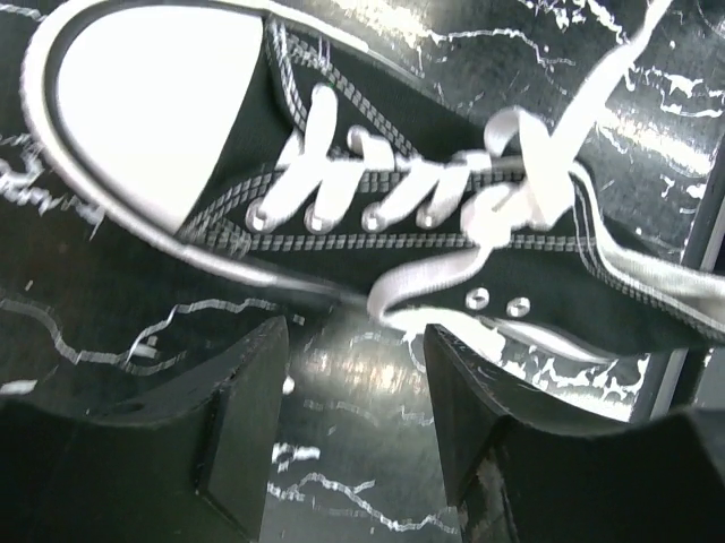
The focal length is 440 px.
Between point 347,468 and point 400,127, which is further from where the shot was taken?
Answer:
point 347,468
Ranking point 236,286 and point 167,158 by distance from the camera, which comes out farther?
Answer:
point 236,286
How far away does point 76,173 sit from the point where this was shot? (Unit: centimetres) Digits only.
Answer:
12
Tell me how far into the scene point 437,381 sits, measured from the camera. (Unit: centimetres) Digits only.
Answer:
12
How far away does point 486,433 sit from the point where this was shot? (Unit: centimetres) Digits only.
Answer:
8
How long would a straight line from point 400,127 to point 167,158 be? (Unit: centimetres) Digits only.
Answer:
8
